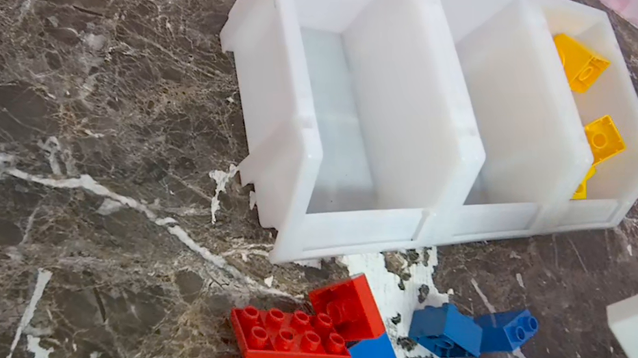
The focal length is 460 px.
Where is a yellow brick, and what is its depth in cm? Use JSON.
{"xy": [582, 64], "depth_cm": 40.6}
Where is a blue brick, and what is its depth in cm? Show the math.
Position in the image: (509, 328)
Edges: (482, 336), (538, 326)
Size in the image = sqrt((538 - 482)^2 + (336 - 326)^2) = 57 px
Physical size: about 3.8 cm
Depth = focal length * physical size / size in the image = 460 * 3.8 / 57 = 30.7 cm
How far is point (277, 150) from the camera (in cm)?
25.6
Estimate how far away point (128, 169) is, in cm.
26.3
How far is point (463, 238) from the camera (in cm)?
32.1
